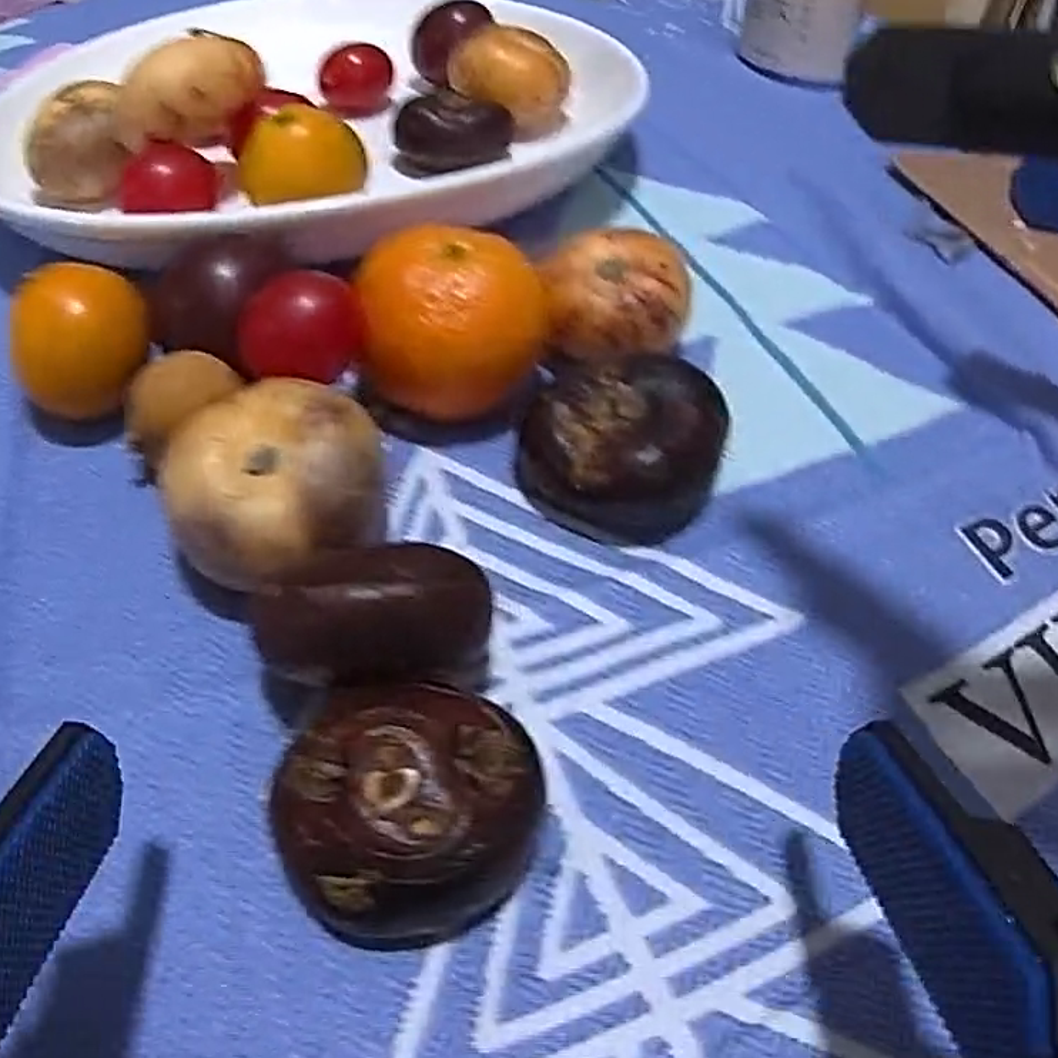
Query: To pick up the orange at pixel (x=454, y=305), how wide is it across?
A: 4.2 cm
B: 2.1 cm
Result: A
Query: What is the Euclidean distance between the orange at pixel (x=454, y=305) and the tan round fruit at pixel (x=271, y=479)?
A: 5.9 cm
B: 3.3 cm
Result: A
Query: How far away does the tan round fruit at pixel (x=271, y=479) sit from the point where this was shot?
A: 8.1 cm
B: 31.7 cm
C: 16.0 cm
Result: C
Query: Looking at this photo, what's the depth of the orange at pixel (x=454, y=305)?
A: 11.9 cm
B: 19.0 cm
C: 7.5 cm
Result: B
